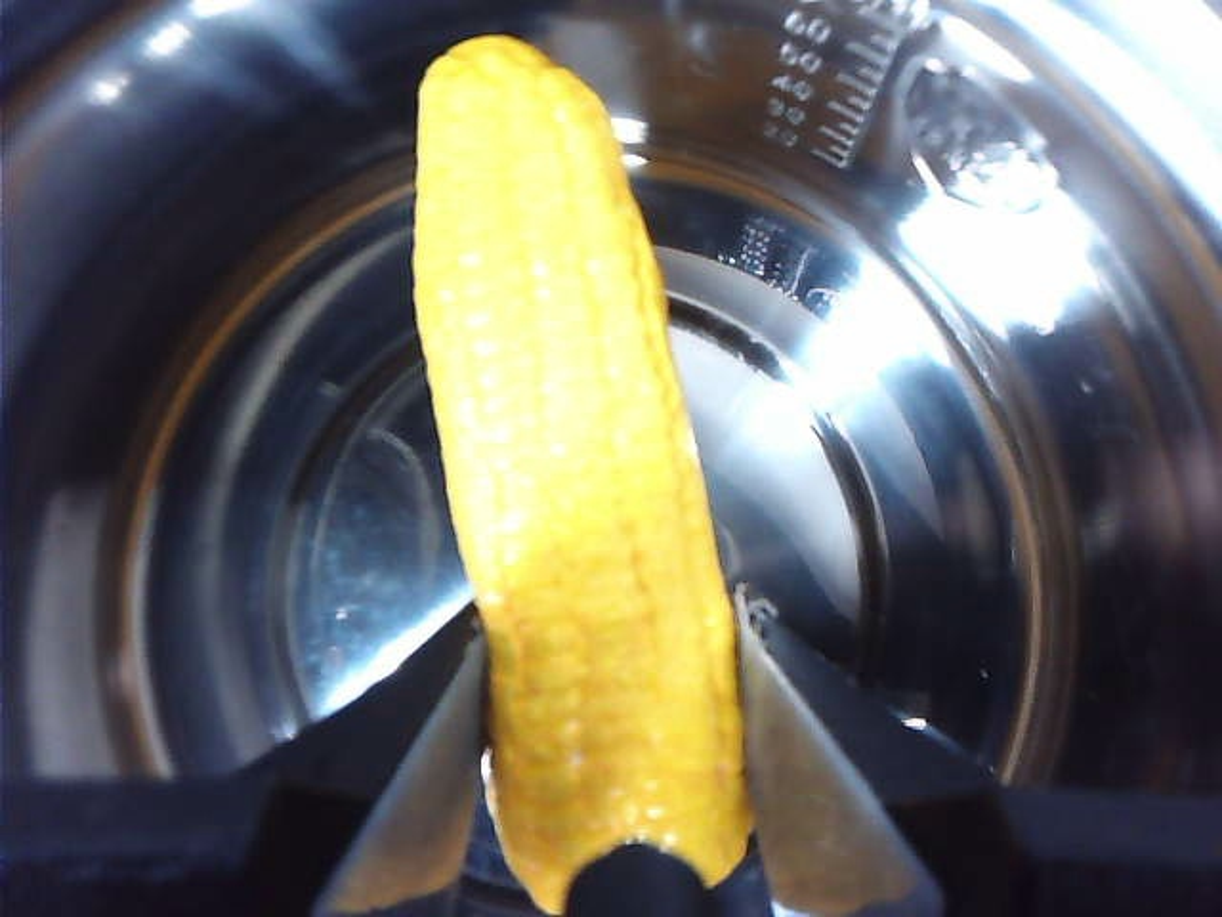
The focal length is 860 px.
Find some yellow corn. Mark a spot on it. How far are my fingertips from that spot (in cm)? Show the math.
Where the fingertips would meet: pixel (625, 622), depth ≈ 13.4 cm
Yellow corn: pixel (579, 505), depth ≈ 11.0 cm
Forward = object depth − fingertip depth = 11.0 − 13.4 = -2.4 cm
Right of the fingertips ≈ -0.6 cm
Down from the fingertips ≈ -2.0 cm
Total distance = √(forward² + right² + down²) = √((-2.4)² + (-0.6)² + (-2.0)²) = 3.2 cm
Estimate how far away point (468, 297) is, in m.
0.115
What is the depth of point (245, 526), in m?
0.192
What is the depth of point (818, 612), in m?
0.200
